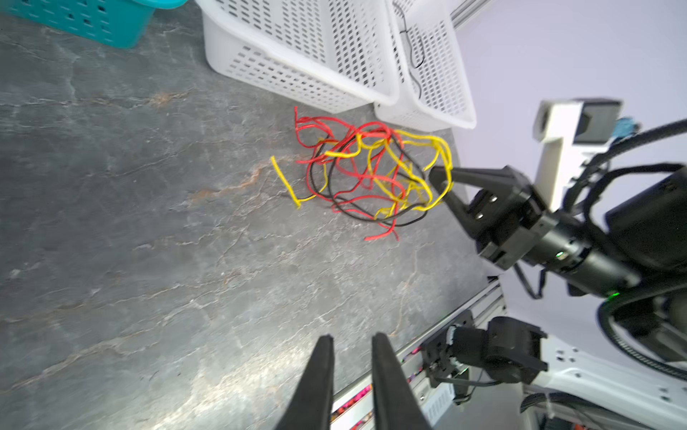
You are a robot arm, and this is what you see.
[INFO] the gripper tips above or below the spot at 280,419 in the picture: above
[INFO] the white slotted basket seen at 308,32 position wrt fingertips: 58 mm left; 156 mm up; 417 mm forward
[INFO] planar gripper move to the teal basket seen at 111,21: 190 mm left; 129 mm up
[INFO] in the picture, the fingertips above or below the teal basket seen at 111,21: below
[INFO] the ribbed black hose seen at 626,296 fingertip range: 282 mm
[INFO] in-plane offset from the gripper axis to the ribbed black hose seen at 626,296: 254 mm right; 74 mm down
